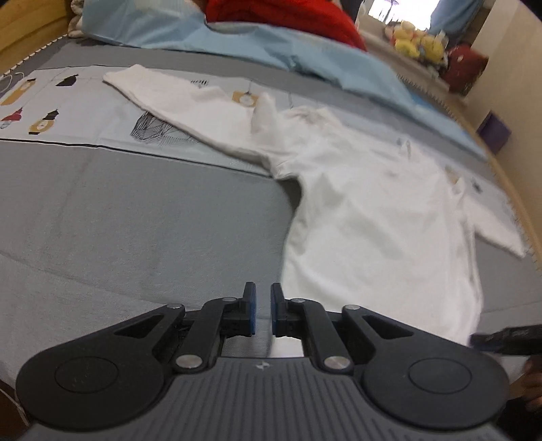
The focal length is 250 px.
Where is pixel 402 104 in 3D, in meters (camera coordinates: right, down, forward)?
(0.462, -0.412, 0.680)

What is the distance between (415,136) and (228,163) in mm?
610

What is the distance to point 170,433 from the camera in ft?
0.11

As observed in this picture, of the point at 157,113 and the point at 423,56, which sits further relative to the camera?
the point at 423,56

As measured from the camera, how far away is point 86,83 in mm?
388

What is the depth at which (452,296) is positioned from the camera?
308 millimetres

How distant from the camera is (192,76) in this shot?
1.572ft

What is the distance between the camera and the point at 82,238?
0.23 metres

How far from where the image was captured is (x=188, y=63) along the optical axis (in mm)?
523

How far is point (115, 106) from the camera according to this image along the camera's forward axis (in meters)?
0.36

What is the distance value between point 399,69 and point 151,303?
1576 millimetres

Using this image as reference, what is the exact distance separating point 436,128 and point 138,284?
3.386ft

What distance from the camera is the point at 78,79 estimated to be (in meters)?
0.39

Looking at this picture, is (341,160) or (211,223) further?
(341,160)

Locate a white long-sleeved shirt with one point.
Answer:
[366, 203]

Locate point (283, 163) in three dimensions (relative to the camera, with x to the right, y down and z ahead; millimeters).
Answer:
(28, -96, 370)

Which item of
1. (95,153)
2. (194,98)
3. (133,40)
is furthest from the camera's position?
(133,40)

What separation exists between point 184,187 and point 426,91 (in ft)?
5.23

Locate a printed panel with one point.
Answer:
(50, 112)
